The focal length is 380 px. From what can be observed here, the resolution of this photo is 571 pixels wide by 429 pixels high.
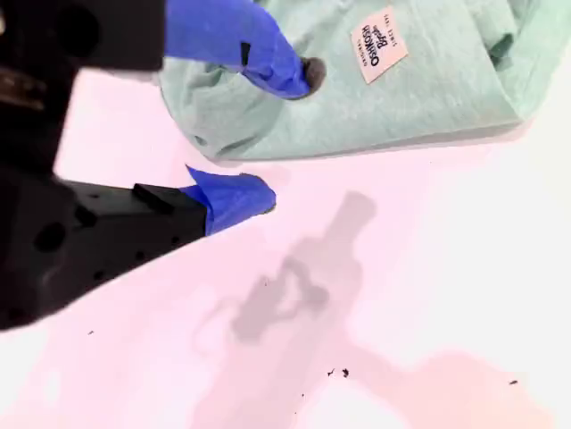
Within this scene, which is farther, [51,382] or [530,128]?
[51,382]

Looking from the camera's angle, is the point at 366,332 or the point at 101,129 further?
the point at 101,129

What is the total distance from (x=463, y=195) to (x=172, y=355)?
0.573 ft

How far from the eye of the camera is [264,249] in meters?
0.179

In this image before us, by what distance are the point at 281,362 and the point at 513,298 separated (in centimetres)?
10.0

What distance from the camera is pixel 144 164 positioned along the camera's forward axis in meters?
0.231

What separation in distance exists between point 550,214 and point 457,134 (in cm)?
4.1

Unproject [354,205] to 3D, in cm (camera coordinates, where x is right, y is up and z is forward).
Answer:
(2.0, 0.1, 15.5)

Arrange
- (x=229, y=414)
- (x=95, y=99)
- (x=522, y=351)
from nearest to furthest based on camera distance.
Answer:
(x=522, y=351) → (x=229, y=414) → (x=95, y=99)

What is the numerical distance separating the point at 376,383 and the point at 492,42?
5.42 inches

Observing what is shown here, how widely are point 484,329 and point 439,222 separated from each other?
1.60 inches

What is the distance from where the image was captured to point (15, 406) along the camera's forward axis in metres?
0.310

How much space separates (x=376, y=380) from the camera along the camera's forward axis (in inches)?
5.83

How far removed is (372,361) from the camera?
0.489 ft

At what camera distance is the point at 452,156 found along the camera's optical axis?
136 mm

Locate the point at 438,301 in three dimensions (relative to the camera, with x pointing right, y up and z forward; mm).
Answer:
(47, -37, 137)

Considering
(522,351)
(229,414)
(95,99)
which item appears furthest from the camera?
(95,99)

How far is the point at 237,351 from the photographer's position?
18.6cm

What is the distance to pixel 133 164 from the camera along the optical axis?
0.236 metres

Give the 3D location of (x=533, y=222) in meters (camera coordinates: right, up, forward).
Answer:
(0.071, -0.006, 0.122)

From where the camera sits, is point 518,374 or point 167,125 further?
point 167,125

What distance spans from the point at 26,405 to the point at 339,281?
298 mm

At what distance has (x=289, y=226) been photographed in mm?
172
